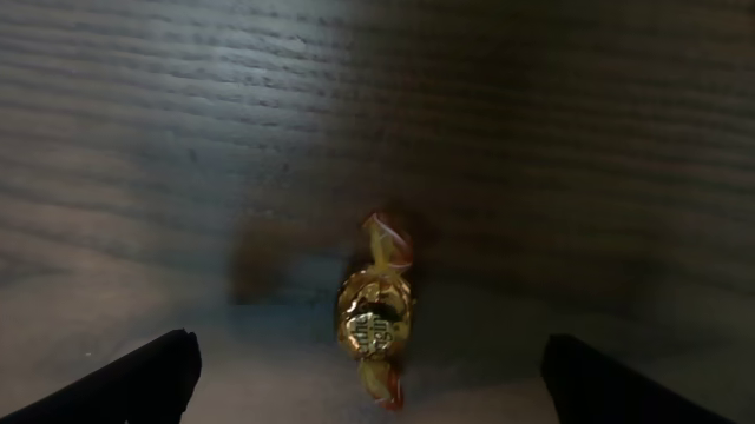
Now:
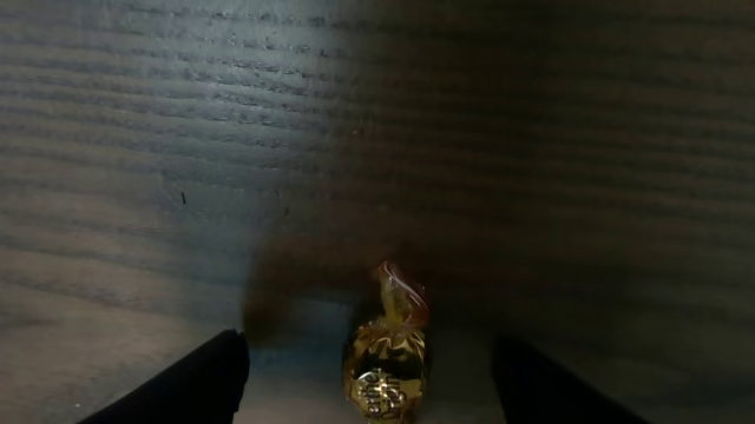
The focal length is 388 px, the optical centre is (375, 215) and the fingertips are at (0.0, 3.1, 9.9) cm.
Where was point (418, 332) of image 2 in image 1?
[403, 280]
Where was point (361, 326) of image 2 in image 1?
[352, 275]
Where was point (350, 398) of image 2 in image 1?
[342, 342]
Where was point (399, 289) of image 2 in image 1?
[387, 236]
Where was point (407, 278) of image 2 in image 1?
[396, 227]
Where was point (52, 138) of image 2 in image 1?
[72, 95]
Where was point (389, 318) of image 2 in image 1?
[377, 265]
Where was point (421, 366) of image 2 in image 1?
[406, 310]
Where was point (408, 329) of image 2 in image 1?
[394, 275]
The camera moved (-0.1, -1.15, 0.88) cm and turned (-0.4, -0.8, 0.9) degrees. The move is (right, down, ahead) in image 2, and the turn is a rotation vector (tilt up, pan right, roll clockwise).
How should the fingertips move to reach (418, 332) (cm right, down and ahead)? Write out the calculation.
Same point in image 1: (403, 280)
Lens distortion: small
Corrected for the turn = (403, 280) rotated by (0.4, 0.8, -0.9) degrees = (409, 277)
Shift in y = 277 - 332 = -55 px
Pixels from centre = 277 - 215 = 62 px
Depth = (focal length * move down - pixels from centre * move ahead) / shift = (388 * (-1.15) - 62 * 0.88) / (-55) = (-446.2 - 54.56) / (-55) = -500.76 / (-55) = 9.1 cm
Right of the camera = (x - centre x) * depth / focal length = (418 - 375) * 9.1 / 388 = 1.0 cm
Down from the camera = (y - centre y) * depth / focal length = (332 - 215) * 9.1 / 388 = 2.7 cm
From the fingertips = (right, down, depth) - fingertips = (1.0, 2.7, 9.1) - (0.0, 3.1, 9.9) = (1.0, -0.4, -0.8) cm
Would the fingertips close on that exact spot? yes
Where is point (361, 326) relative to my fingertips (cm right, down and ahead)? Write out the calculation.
Same point in image 1: (352, 275)
Lens distortion: small
Corrected for the turn = (352, 275) rotated by (0.4, 0.8, -0.9) degrees = (358, 272)
Shift in y = 272 - 326 = -54 px
Pixels from centre = 272 - 215 = 57 px
Depth = (focal length * move down - pixels from centre * move ahead) / shift = (388 * (-1.15) - 57 * 0.88) / (-54) = (-446.2 - 50.16) / (-54) = -496.36 / (-54) = 9.2 cm
Right of the camera = (x - centre x) * depth / focal length = (361 - 375) * 9.2 / 388 = -0.3 cm
Down from the camera = (y - centre y) * depth / focal length = (326 - 215) * 9.2 / 388 = 2.6 cm
From the fingertips = (right, down, depth) - fingertips = (-0.3, 2.6, 9.2) - (0.0, 3.1, 9.9) = (-0.3, -0.5, -0.7) cm
Would the fingertips close on that exact spot? yes
